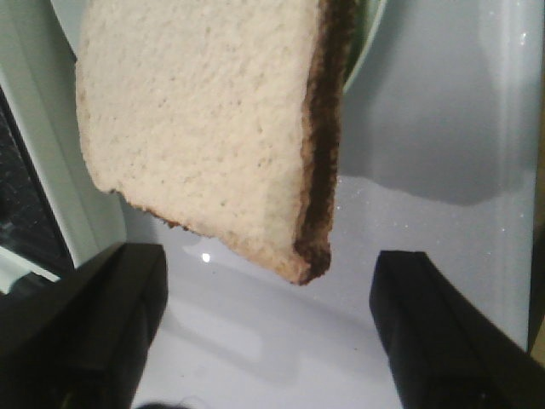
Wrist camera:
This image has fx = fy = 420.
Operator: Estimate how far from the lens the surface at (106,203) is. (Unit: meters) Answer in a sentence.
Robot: In camera coordinates, the surface at (106,203) has a depth of 0.249 meters.
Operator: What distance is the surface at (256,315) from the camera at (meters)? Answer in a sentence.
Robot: The range from the camera to the surface at (256,315) is 0.242 meters.
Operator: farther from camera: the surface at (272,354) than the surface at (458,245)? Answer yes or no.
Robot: Yes
